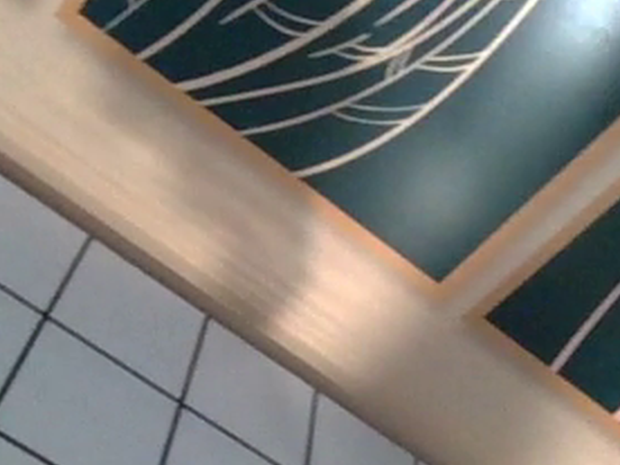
Please compare the spot at <531, 86> and the spot at <459, 347> and say which is nearer to the camera. The spot at <531, 86>
For this image, determine the depth of the spot at <156, 313>. Give it in centimetres. 59.4 cm
Give me the range from the camera to the spot at <133, 214>. Give it in centimetres. 62.9 cm
How far apart are the spot at <52, 412> and the spot at <459, 347> in real space, point to point in centimetres? 32.0 cm
How far does the spot at <59, 37> sit from the spot at <129, 454> in centimetres? 27.2 cm
Would you say the spot at <129, 454> lies more than 70 cm from where the camera is? True or false? False
